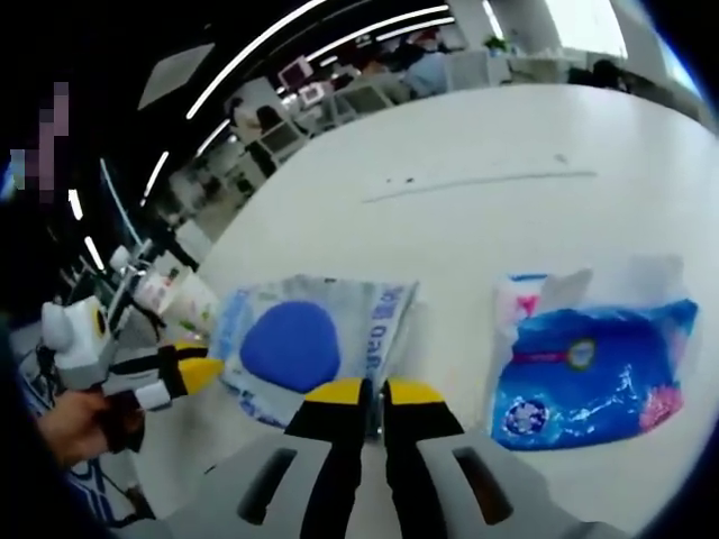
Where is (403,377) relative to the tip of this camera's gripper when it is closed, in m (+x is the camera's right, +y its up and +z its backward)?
(0.009, -0.009, -0.010)

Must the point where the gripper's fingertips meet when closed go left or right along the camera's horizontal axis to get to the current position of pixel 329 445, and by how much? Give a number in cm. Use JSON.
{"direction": "left", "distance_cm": 2.4}

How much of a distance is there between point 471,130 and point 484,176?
0.163m

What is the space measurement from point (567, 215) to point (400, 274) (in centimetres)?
16.1

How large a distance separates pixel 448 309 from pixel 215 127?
5.668m

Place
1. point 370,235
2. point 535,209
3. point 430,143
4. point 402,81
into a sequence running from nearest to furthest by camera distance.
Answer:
point 535,209 → point 370,235 → point 430,143 → point 402,81

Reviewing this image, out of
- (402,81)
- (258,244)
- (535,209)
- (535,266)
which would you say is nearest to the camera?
(535,266)

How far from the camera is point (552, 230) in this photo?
15.0 cm

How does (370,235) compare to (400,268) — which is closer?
(400,268)

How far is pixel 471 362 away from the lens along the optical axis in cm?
12.5

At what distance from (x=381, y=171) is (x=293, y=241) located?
16.6 cm

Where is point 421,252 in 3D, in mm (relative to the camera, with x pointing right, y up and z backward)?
(43, 19, -198)

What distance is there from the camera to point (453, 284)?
0.541 ft

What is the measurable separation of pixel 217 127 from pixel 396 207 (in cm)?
552.1

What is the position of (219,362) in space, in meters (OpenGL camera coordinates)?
(-0.145, -0.085, -0.185)

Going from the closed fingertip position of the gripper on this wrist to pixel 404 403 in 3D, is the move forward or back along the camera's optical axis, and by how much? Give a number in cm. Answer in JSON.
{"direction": "back", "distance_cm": 4.2}

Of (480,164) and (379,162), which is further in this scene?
(379,162)

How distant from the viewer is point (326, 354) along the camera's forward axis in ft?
0.495

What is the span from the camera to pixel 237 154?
394.1 centimetres

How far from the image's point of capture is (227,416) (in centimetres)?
16.9

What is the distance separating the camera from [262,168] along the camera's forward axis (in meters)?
2.898

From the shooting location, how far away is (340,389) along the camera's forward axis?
98mm

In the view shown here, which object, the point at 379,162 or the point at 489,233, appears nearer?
the point at 489,233

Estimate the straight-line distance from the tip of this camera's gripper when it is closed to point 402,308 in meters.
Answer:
0.038

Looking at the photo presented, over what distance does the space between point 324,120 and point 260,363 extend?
2950mm

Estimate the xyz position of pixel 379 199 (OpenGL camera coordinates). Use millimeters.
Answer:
(11, 92, -284)

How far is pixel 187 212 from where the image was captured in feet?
12.497
